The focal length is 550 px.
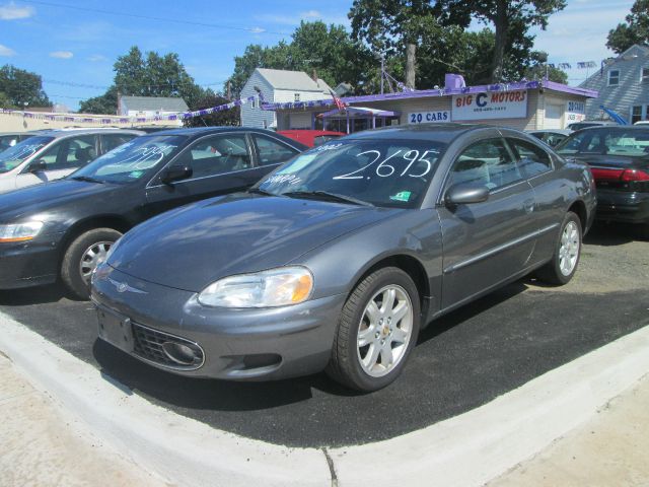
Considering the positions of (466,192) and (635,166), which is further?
(635,166)

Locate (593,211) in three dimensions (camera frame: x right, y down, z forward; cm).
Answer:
(272, -32, 552)

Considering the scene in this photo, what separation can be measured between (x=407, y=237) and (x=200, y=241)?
120 cm

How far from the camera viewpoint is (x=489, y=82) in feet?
108

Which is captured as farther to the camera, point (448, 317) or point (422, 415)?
point (448, 317)

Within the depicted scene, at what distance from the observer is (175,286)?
2.83m

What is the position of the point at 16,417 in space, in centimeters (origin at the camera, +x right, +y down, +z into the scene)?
(-170, 96, 301)

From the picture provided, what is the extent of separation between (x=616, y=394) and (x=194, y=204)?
3.03 m

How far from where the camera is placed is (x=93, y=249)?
4.92 meters

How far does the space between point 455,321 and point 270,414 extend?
1.89 m

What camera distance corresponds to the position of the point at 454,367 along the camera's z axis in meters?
3.43

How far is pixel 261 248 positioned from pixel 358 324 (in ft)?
2.17

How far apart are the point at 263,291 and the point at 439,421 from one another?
1.12 m

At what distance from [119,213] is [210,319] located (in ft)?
9.16

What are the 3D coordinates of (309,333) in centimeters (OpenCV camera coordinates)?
(-7, 45, 274)

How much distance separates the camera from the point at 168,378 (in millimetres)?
3354

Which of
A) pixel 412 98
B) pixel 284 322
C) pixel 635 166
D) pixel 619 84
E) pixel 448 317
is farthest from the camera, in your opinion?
pixel 619 84

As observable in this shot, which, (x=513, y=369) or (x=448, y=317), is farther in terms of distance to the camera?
(x=448, y=317)

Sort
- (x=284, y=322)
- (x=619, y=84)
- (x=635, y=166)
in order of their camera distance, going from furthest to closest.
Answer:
1. (x=619, y=84)
2. (x=635, y=166)
3. (x=284, y=322)

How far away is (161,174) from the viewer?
536 cm

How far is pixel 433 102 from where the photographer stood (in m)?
21.0

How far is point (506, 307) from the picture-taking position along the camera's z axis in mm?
4543

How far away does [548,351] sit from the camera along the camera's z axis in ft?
11.9
